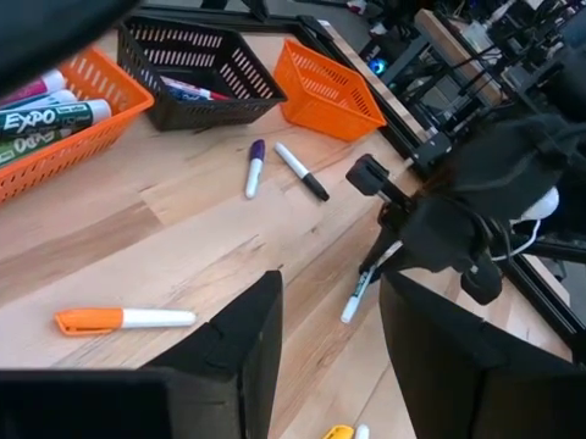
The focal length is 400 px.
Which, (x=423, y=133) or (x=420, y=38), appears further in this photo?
(x=420, y=38)

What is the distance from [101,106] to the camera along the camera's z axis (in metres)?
0.306

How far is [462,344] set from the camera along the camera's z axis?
0.216 feet

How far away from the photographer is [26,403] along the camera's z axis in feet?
0.118

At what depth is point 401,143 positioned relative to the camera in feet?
2.245

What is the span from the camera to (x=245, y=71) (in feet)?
1.536

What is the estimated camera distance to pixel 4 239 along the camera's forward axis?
0.248 m

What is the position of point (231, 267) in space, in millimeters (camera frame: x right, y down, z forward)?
(-53, 41, 339)

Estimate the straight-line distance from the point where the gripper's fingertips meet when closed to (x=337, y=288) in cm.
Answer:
29.8

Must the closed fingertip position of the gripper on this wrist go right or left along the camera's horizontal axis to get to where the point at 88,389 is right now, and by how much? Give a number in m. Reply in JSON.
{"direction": "left", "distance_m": 0.030}

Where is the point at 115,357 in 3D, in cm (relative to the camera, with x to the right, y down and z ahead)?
(-11.1, 8.7, 24.6)

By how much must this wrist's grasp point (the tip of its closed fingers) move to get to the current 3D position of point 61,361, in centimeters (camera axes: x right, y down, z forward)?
(-14.6, 6.2, 11.9)

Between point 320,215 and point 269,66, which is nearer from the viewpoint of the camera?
point 320,215

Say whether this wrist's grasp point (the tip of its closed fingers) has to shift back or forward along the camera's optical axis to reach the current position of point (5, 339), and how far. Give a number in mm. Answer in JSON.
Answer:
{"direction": "forward", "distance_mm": 110}

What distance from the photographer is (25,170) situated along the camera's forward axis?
0.239m

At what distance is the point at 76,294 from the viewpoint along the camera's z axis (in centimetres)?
25.5

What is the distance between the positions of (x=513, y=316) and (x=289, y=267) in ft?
1.350

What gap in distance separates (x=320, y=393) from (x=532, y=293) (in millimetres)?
508

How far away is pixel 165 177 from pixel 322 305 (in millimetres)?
187

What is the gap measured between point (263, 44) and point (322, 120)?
17.8 centimetres

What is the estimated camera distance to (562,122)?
0.941 feet

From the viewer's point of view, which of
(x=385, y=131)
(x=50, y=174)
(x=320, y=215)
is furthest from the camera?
(x=385, y=131)

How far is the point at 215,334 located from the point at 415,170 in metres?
0.661

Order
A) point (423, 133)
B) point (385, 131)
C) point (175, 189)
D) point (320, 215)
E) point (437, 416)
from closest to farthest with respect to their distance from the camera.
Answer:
point (437, 416), point (175, 189), point (320, 215), point (385, 131), point (423, 133)

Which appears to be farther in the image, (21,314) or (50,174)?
(50,174)

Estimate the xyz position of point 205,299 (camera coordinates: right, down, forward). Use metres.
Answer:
(-0.068, 0.062, 0.308)

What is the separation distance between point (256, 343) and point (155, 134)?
34.6 cm
